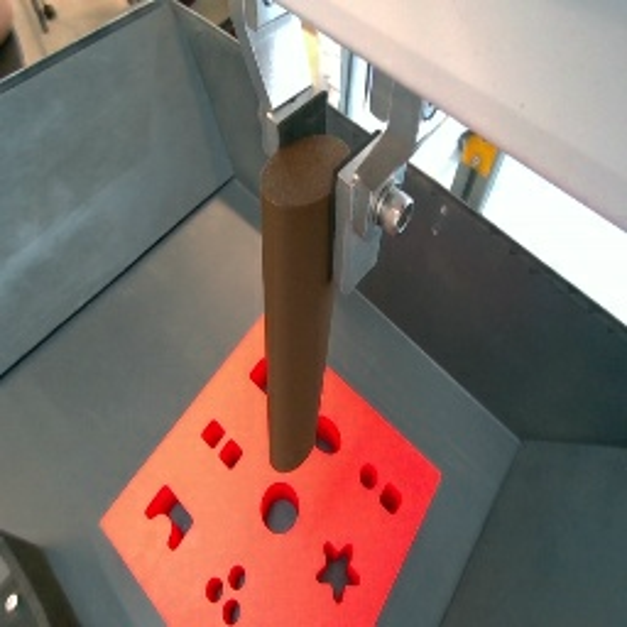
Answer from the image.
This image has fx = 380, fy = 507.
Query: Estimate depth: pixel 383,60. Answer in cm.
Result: about 8.2 cm
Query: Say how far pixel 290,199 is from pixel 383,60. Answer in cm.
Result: about 4.5 cm
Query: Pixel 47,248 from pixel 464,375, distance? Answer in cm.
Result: about 51.8 cm
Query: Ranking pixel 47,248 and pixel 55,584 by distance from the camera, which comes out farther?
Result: pixel 47,248
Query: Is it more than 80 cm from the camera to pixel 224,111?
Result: no
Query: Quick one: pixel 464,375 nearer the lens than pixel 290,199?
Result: no
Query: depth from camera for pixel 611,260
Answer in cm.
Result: about 39.2 cm
